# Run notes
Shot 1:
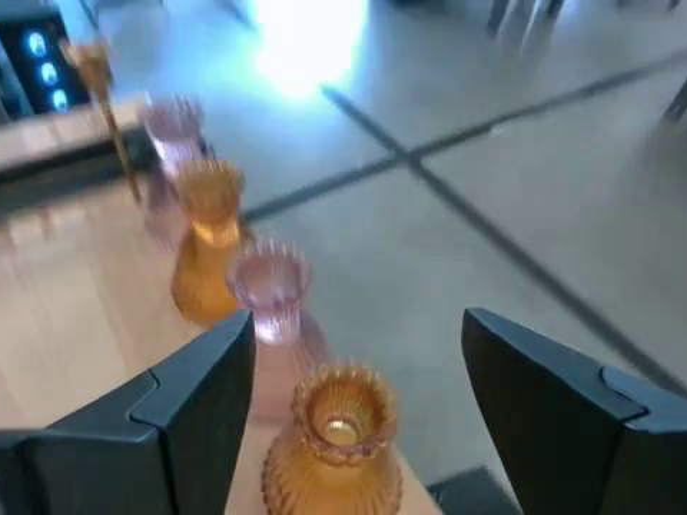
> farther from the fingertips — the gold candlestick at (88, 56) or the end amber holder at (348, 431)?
the gold candlestick
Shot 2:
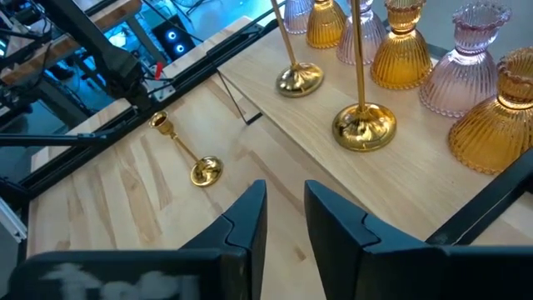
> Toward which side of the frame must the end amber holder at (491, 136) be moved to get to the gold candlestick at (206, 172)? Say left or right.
left
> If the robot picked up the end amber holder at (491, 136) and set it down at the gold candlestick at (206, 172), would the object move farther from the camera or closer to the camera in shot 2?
farther
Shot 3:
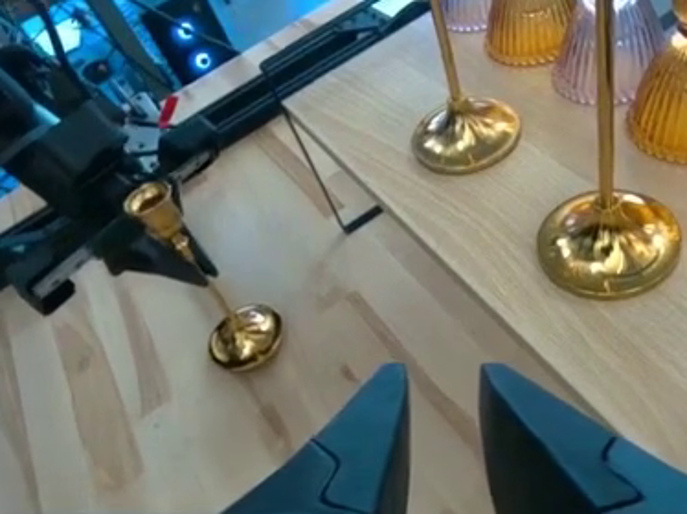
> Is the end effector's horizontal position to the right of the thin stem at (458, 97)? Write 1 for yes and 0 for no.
0
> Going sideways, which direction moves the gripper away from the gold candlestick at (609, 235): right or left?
left
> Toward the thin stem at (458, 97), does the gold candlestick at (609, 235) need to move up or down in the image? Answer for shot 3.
up
